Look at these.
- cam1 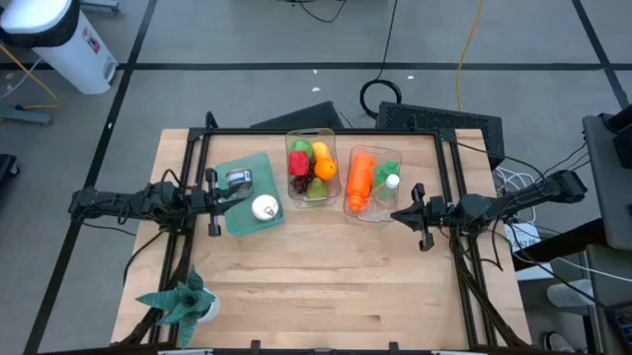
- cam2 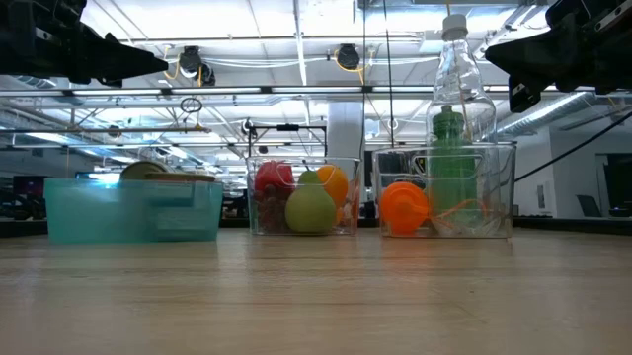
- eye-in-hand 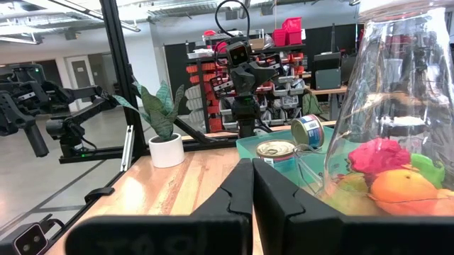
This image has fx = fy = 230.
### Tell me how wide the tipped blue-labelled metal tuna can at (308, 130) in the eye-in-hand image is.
The tipped blue-labelled metal tuna can at (308, 130) in the eye-in-hand image measures 7.2 centimetres across.

